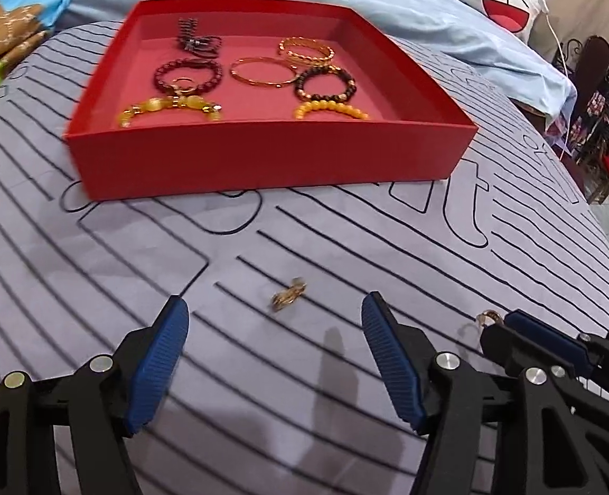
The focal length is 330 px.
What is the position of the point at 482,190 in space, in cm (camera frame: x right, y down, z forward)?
(14.4, -4.1, 23.0)

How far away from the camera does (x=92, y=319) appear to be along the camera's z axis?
0.124 metres

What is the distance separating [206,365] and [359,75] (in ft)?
0.957

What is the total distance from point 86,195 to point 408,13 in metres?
0.574

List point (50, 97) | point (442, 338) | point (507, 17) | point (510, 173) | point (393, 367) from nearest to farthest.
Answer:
1. point (393, 367)
2. point (442, 338)
3. point (50, 97)
4. point (510, 173)
5. point (507, 17)

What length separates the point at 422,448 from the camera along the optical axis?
0.125 meters

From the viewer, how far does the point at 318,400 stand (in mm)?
131

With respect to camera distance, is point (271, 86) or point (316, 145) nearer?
point (316, 145)

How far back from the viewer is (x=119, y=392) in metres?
0.067

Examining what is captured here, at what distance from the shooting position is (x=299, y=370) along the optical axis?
137 millimetres

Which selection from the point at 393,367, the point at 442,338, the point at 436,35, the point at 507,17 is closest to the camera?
the point at 393,367

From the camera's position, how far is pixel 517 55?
1.723 feet

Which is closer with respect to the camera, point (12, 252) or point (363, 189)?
point (12, 252)

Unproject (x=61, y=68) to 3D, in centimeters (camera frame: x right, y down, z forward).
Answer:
(-24.2, -17.4, 22.0)

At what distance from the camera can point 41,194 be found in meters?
0.148

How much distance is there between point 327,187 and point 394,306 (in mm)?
82

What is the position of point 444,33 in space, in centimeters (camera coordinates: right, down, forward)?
(27.8, -38.8, 47.2)

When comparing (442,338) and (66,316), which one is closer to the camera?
(66,316)

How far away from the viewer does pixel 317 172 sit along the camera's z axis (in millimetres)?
180

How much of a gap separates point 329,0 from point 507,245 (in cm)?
44.7

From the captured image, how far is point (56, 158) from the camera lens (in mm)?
164

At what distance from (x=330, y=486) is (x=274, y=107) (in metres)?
0.243

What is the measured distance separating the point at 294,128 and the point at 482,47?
23.95 inches
